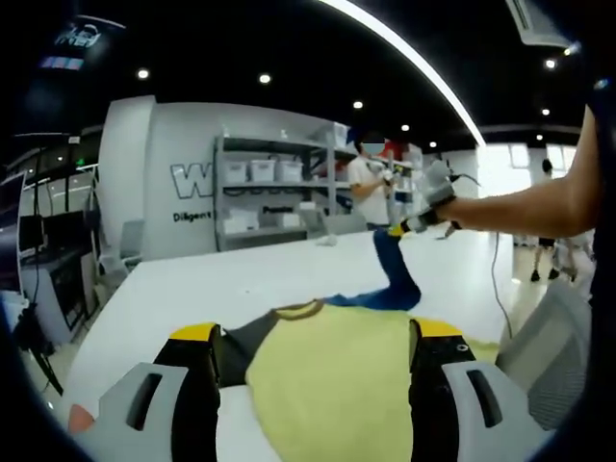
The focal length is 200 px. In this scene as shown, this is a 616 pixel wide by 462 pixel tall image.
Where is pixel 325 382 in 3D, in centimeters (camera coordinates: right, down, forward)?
(1.9, 21.6, 23.2)

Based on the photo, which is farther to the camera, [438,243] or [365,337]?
[438,243]

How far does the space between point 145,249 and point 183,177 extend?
1065 millimetres

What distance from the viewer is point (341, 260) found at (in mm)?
878

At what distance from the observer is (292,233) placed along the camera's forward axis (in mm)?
3010

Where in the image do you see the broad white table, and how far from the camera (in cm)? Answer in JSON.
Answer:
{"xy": [241, 274], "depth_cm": 70.5}

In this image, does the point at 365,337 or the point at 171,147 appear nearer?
the point at 365,337

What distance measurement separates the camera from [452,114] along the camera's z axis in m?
3.177

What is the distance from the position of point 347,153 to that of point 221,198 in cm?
199.1

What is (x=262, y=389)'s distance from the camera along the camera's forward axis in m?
0.210

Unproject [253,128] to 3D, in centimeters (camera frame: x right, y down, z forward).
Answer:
(-87.1, -151.0, 268.5)

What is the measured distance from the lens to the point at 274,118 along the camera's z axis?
286.1 centimetres

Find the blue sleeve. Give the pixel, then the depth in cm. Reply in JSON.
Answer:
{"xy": [392, 274], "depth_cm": 45.8}

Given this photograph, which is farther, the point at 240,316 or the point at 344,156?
the point at 344,156

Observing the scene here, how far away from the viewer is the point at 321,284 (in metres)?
0.617

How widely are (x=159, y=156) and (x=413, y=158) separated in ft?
17.468

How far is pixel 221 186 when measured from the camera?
1954 millimetres

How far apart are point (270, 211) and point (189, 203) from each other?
1194mm

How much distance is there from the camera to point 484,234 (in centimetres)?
123.8
